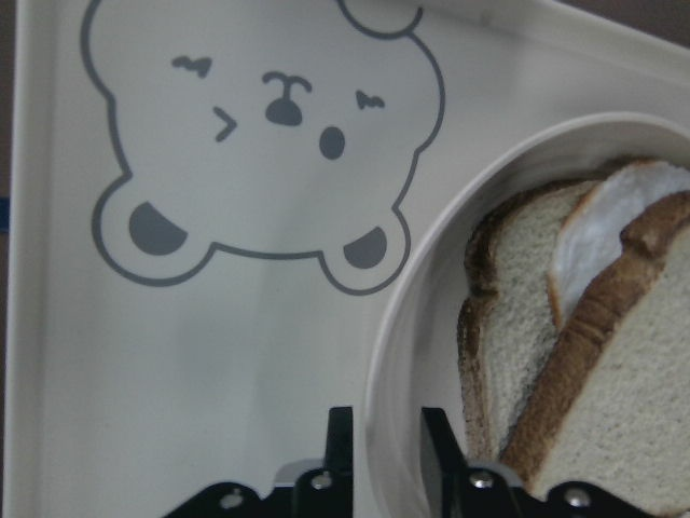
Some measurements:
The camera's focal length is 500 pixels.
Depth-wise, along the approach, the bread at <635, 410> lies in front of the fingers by 4 cm.
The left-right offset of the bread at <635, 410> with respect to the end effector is 10 cm to the right.
